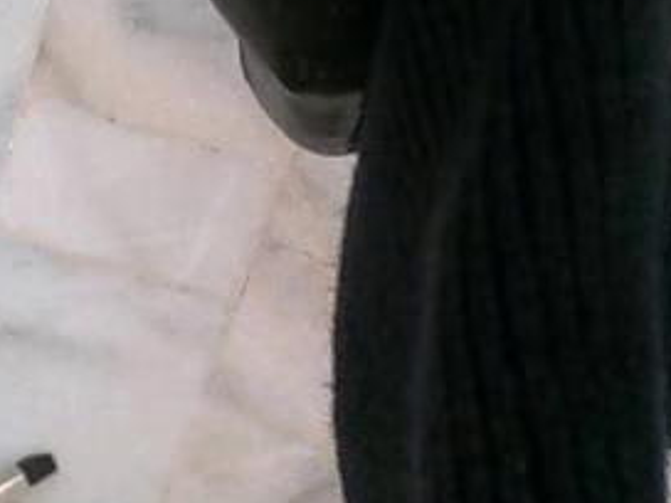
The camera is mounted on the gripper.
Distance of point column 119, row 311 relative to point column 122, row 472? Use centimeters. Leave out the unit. 17.8
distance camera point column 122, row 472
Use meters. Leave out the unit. 1.007
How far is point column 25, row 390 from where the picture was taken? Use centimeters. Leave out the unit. 98.8
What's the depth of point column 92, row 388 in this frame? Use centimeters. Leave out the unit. 97.6
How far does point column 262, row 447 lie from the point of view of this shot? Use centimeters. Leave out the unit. 97.4
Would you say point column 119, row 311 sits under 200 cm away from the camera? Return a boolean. true
